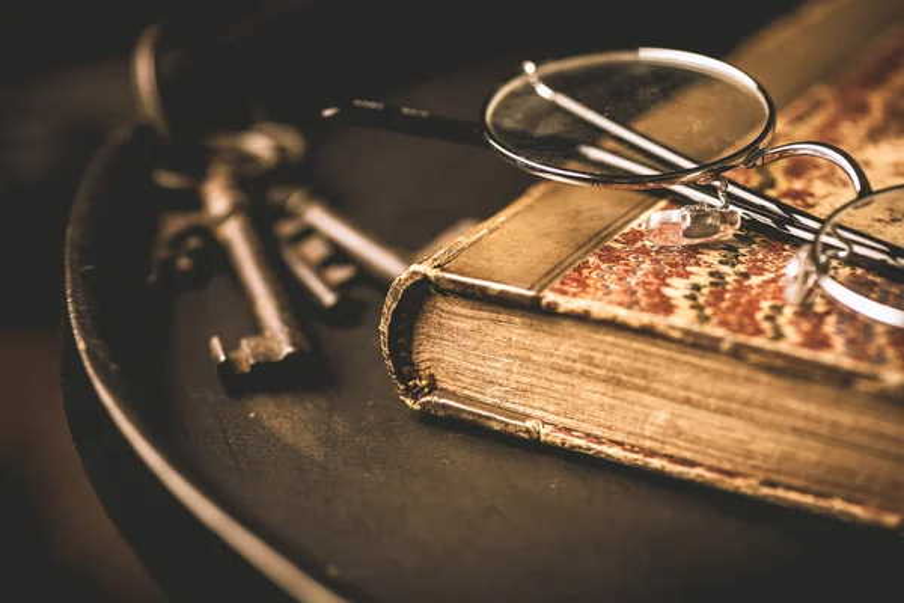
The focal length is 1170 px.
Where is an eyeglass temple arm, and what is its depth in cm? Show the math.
Position in the image: (737, 195)
Opposite edges: (326, 109), (900, 249)
Size in the image = sqrt((900 - 326)^2 + (249 - 109)^2) = 591 px
Real size ≈ 9.7 cm
Distance from the camera = focal length * real size / size in the image = 1170 * 9.7 / 591 = 19.2 cm
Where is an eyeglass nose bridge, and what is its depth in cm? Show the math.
Position in the image: (826, 156)
Opposite edges: (779, 145), (861, 198)
Size in the image = sqrt((861 - 779)^2 + (198 - 145)^2) = 98 px
Real size ≈ 1.4 cm
Distance from the camera = focal length * real size / size in the image = 1170 * 1.4 / 98 = 16.7 cm
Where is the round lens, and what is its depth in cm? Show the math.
Position in the image: (629, 118)
Opposite edges: (487, 121), (773, 118)
Size in the image = sqrt((773 - 487)^2 + (121 - 118)^2) = 286 px
Real size ≈ 4.7 cm
Distance from the camera = focal length * real size / size in the image = 1170 * 4.7 / 286 = 19.2 cm
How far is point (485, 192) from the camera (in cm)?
24.8
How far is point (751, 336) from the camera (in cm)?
15.1
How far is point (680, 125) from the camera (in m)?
0.191
